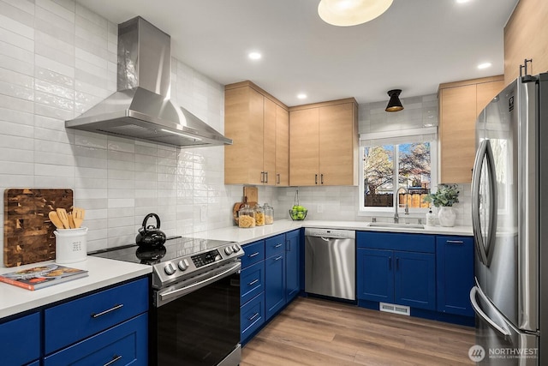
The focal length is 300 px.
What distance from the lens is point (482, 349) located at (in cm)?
178

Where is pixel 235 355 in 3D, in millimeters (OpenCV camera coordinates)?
(-286, 1292, 2262)

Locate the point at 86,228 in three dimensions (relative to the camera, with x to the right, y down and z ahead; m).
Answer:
(-1.11, 0.27, 1.78)

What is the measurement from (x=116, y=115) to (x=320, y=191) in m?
3.14

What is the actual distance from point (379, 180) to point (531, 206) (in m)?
2.88

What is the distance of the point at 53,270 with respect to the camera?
151 cm

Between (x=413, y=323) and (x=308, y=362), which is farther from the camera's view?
(x=413, y=323)

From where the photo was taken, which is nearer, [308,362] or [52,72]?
[52,72]

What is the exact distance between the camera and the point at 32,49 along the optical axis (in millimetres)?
1756

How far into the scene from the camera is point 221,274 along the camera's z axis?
212 cm

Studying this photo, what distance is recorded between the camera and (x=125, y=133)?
2.17 metres

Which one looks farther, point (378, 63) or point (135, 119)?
point (378, 63)

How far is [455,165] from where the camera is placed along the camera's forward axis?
10.8 feet

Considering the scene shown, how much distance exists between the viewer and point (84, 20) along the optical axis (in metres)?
2.02

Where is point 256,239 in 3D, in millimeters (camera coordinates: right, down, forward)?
(-156, 502, 2678)

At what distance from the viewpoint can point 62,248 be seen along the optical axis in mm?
1710

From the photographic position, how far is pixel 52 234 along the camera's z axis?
5.93ft

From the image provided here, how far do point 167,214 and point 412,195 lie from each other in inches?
119

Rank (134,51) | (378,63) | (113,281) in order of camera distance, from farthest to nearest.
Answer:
(378,63)
(134,51)
(113,281)

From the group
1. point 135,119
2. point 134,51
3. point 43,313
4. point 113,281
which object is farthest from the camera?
point 134,51

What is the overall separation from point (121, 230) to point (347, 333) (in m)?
2.19

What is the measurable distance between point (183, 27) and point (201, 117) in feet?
3.17

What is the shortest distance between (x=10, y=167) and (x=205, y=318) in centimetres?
143
